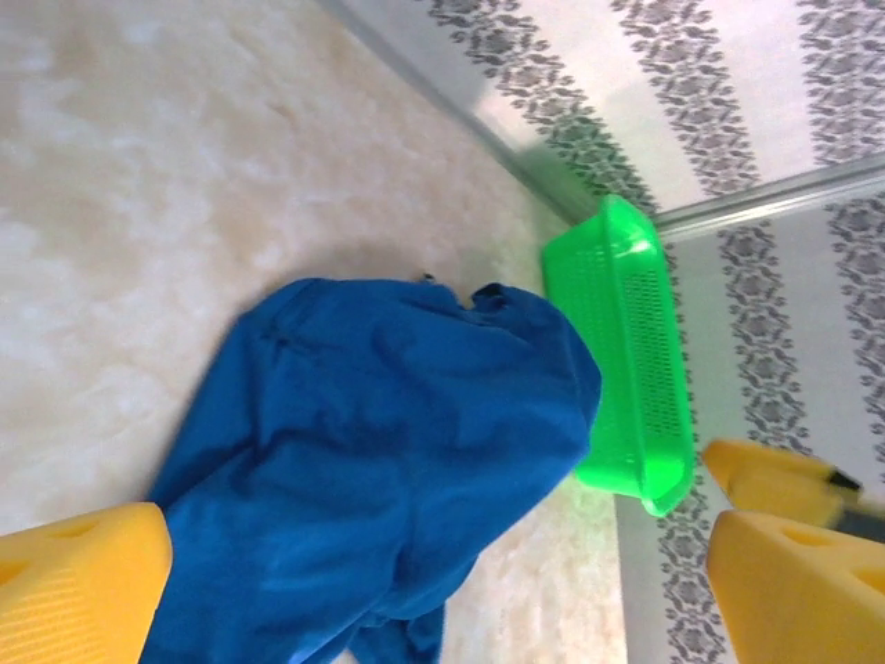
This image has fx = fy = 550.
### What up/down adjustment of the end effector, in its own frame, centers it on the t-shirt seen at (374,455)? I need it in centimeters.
13.1 centimeters down

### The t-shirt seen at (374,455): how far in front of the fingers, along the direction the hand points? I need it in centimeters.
Approximately 18.7 centimeters

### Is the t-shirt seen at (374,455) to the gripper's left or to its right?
Left

